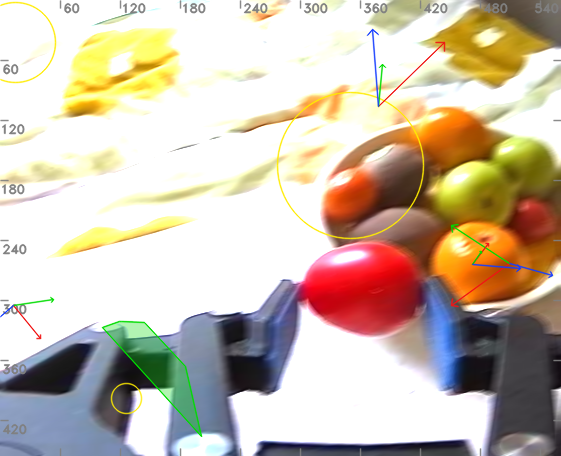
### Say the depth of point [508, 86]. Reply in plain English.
81.9 centimeters or so.

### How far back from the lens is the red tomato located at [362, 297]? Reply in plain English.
Maybe 14.4 centimeters.

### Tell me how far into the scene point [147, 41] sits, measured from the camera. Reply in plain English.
It's 98.3 centimeters away.

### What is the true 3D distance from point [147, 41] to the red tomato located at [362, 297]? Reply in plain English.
roughly 95.9 centimeters

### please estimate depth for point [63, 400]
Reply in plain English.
It's about 7.5 centimeters away.

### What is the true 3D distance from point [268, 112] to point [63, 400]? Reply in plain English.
My estimate is 80.9 centimeters.

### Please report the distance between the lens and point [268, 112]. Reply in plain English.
About 85.6 centimeters from the camera.

